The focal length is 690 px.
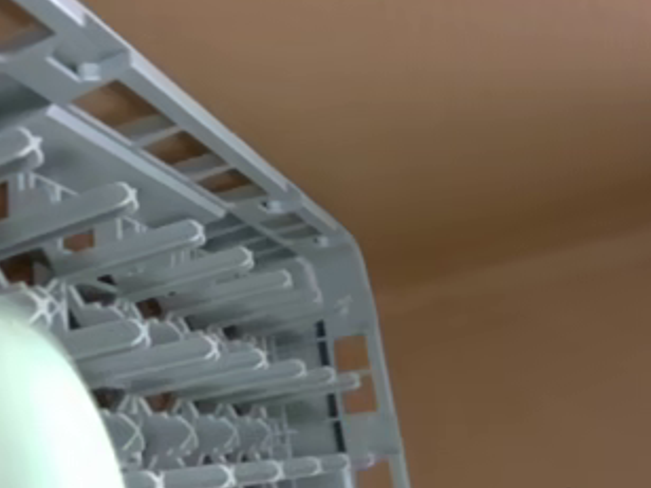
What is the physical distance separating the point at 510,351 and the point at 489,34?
409 millimetres

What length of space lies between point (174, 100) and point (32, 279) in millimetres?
105

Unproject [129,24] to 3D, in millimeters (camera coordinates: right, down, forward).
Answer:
(-85, -95, 292)

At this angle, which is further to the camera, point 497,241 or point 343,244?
point 497,241

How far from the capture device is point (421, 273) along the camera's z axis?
0.72 metres

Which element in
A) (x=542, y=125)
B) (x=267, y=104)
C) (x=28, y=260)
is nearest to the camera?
(x=28, y=260)

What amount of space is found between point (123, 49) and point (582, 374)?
55.4 centimetres

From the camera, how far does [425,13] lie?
1.096ft

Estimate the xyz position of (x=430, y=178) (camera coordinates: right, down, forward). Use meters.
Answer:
(0.073, -0.046, 0.511)

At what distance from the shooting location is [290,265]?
1.764 feet

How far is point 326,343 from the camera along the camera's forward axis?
0.54 m

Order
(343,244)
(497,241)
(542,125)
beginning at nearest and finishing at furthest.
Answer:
(542,125), (343,244), (497,241)

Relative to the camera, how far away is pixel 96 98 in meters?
0.29

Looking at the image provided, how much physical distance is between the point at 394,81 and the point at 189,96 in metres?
0.12

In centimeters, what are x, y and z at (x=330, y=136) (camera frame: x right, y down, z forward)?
(0.2, -6.5, 42.3)

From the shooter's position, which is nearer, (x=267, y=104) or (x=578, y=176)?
(x=267, y=104)

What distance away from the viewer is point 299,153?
0.43m

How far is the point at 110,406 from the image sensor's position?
315mm

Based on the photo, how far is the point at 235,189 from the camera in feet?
1.33

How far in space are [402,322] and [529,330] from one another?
4.84 inches

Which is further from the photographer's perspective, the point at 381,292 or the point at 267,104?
the point at 381,292

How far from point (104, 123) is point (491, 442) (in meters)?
0.52

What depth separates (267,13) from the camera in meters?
0.31
